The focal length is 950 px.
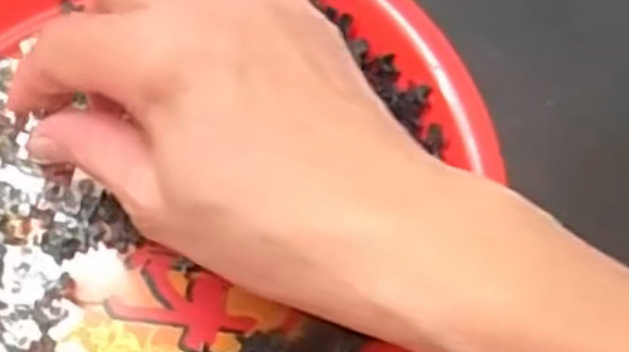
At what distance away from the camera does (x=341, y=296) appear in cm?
23.6

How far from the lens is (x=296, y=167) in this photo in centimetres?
23.5

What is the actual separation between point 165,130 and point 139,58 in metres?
0.02

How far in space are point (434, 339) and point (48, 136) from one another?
0.13m

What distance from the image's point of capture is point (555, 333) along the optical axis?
0.23 m

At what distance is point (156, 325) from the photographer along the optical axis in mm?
314

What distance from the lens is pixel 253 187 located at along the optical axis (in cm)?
23.5

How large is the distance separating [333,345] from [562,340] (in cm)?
9.8

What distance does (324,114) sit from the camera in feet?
0.79

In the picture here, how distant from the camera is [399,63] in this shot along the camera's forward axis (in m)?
0.34

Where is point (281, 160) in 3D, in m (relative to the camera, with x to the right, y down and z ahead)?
(-0.008, -0.004, 0.235)

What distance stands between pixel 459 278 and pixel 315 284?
1.33 inches

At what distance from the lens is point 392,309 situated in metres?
0.23

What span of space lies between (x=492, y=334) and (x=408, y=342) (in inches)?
0.76

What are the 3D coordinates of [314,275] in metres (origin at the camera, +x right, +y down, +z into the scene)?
(0.000, 0.024, 0.236)

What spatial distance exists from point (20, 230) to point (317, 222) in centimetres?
13.0

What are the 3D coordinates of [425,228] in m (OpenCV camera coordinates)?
(0.026, 0.013, 0.237)

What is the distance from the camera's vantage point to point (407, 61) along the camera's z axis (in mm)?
341
